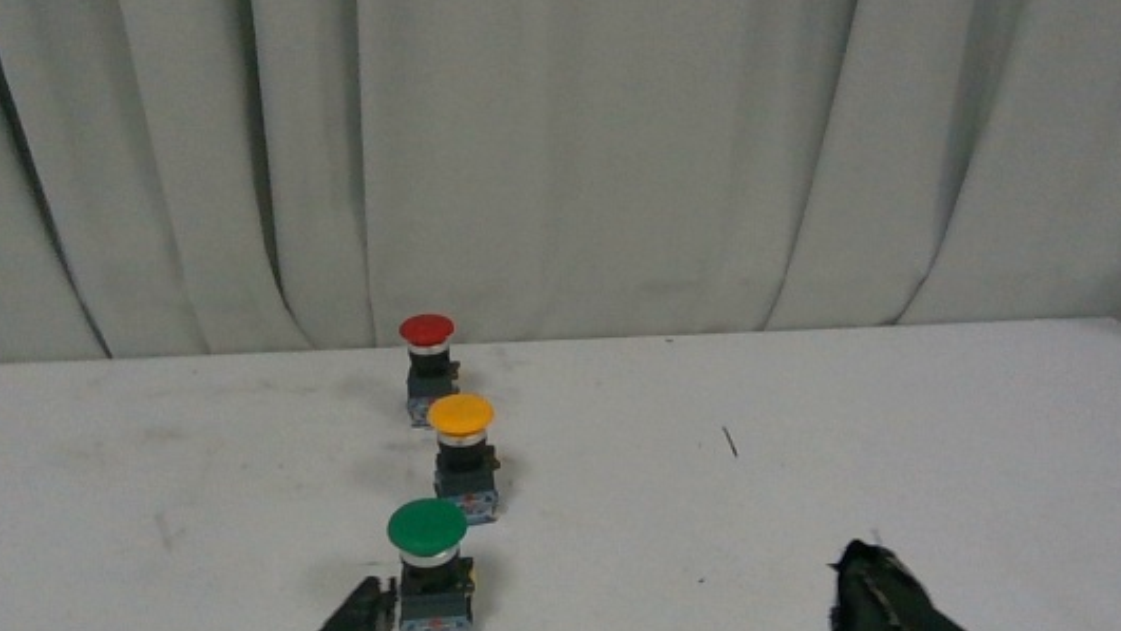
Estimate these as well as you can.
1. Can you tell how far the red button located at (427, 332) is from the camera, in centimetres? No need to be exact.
58
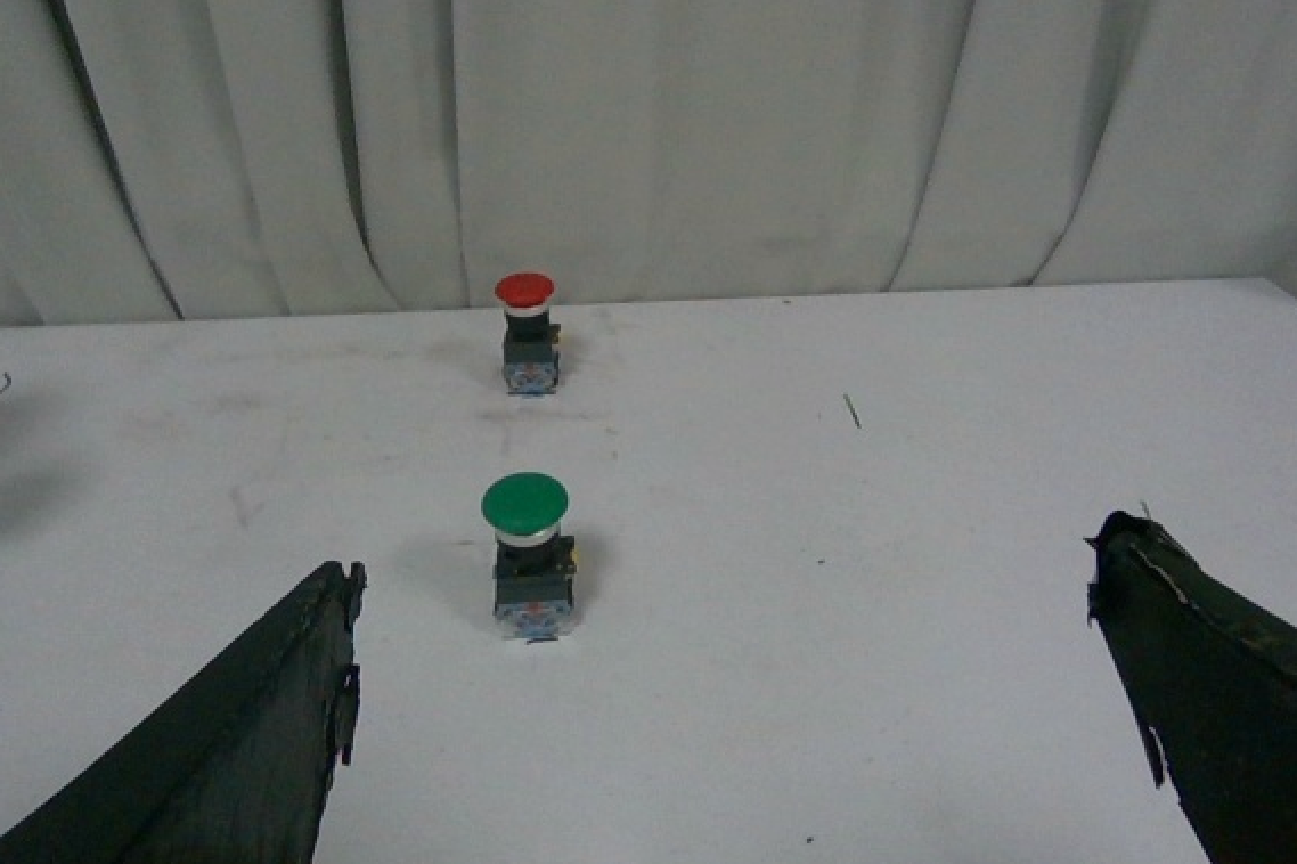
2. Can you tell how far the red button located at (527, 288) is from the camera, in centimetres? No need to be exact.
58
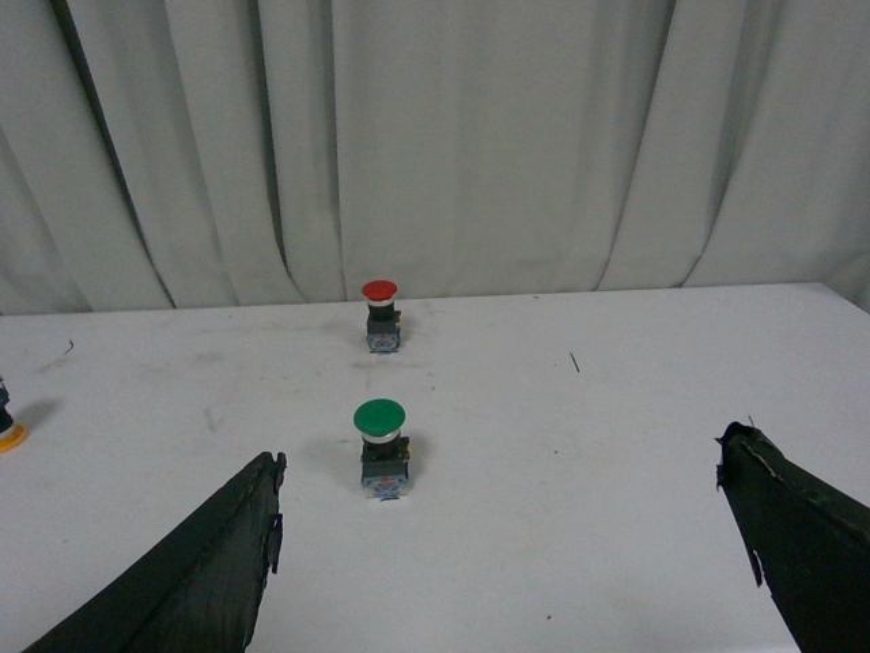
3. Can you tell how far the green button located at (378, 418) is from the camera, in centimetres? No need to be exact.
39
